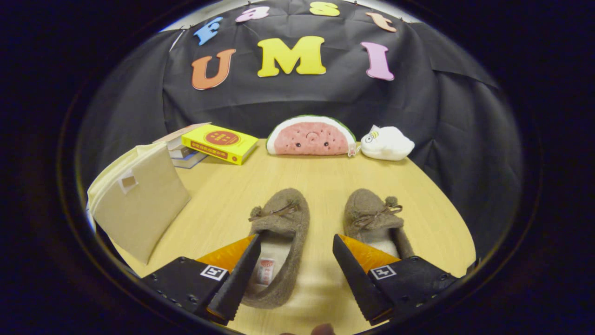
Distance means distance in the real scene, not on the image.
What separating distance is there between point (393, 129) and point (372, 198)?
1.232 feet

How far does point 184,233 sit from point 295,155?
1.415 feet

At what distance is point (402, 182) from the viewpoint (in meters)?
0.356

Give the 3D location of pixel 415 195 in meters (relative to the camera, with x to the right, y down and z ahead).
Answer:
(0.298, 0.077, 0.302)

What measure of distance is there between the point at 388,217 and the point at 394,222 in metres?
0.012

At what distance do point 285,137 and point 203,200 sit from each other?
1.090 feet

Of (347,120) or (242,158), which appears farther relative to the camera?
(347,120)

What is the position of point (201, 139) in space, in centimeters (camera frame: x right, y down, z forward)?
(-35.8, -12.5, 44.0)

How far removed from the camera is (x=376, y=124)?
0.728 m

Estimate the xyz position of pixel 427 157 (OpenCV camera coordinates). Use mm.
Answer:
(794, -86, 686)

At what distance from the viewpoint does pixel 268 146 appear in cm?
50.3

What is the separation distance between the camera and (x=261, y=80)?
0.636m

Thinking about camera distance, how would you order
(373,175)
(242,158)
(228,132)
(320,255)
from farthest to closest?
(228,132), (242,158), (373,175), (320,255)

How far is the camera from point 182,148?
0.420m

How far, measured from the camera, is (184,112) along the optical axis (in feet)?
2.315

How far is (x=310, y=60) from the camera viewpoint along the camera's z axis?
562mm

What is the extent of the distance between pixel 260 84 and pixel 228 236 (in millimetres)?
788

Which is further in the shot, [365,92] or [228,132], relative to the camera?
[365,92]

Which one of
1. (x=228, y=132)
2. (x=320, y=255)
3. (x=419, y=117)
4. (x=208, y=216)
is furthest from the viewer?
(x=419, y=117)

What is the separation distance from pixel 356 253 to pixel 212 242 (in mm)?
248

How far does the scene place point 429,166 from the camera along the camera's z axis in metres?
0.678

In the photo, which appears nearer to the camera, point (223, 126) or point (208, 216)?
point (208, 216)

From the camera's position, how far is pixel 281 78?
0.631 m
